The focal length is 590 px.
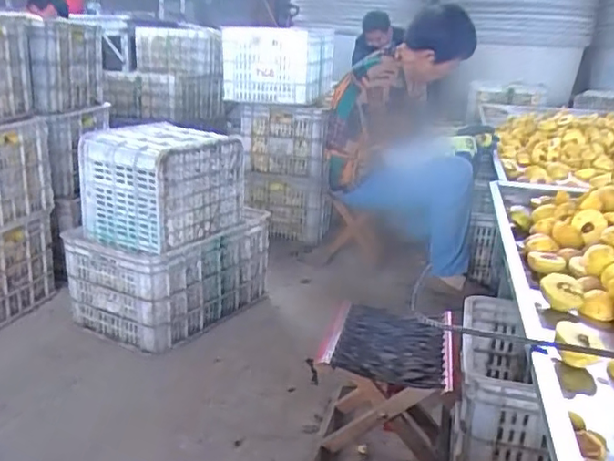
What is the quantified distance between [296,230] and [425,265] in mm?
606

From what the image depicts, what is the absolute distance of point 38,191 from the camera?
1700mm

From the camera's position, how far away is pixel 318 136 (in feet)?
7.138

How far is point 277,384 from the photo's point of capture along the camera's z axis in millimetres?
1440

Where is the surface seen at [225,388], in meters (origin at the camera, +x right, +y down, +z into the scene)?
(-0.190, 0.368, 1.378)

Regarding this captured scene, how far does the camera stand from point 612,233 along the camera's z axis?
1081 mm

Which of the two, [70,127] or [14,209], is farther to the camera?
[70,127]

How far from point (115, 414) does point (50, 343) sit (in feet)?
1.276

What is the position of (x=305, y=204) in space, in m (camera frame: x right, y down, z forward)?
(-0.005, -0.101, 2.298)

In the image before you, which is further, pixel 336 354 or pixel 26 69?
pixel 26 69

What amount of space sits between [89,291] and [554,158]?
65.07 inches

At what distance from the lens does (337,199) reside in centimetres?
217.7

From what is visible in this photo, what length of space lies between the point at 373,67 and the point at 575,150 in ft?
2.591

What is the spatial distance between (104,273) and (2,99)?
52.7 centimetres

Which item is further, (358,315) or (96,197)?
(96,197)

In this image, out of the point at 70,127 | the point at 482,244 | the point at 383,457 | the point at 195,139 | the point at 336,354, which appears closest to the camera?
the point at 336,354

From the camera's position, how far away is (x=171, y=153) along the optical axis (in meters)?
1.440

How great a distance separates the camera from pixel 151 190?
1452 millimetres

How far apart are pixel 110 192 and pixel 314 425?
0.773 meters

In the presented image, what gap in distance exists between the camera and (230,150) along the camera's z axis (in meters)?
1.628

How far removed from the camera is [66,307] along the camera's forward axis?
1.773 m

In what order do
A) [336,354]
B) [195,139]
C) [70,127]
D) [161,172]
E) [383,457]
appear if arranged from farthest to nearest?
[70,127], [195,139], [161,172], [383,457], [336,354]

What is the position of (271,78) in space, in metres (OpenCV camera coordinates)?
(-0.131, -0.566, 2.211)
